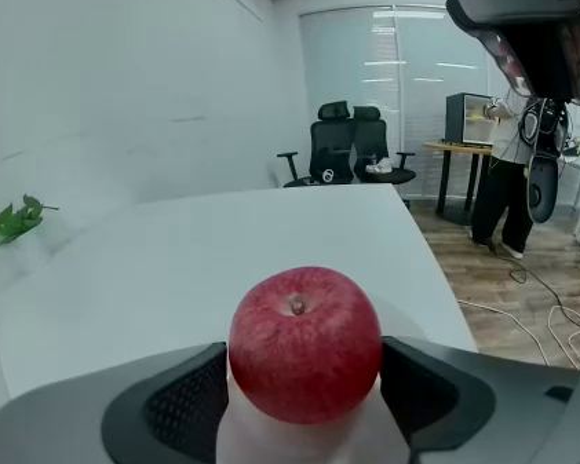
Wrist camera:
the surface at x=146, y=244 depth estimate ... 14.4 inches
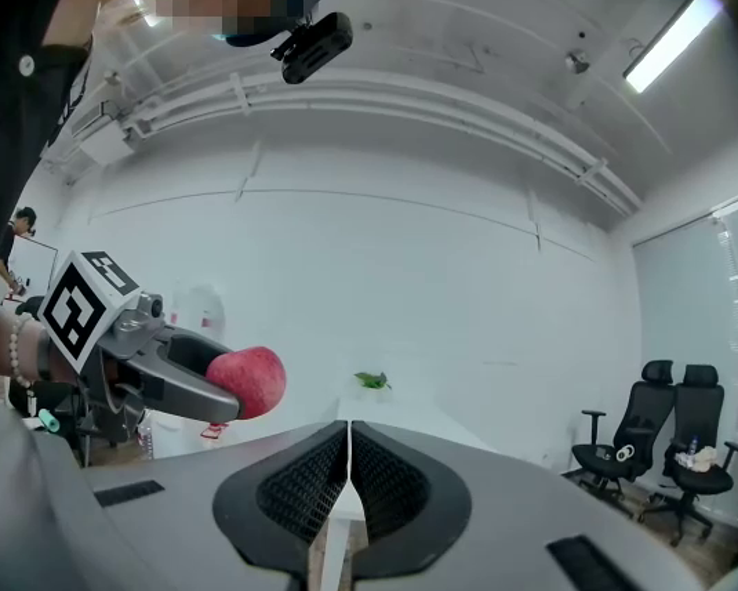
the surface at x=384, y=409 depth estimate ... 40.6 inches
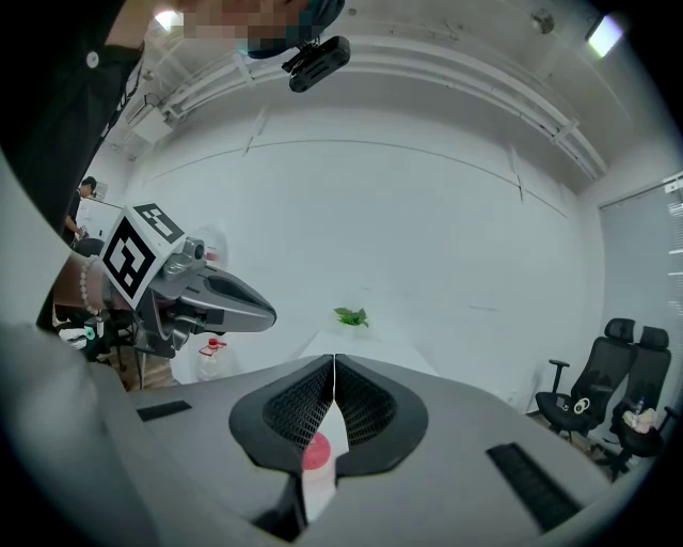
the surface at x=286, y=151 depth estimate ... 43.1 inches
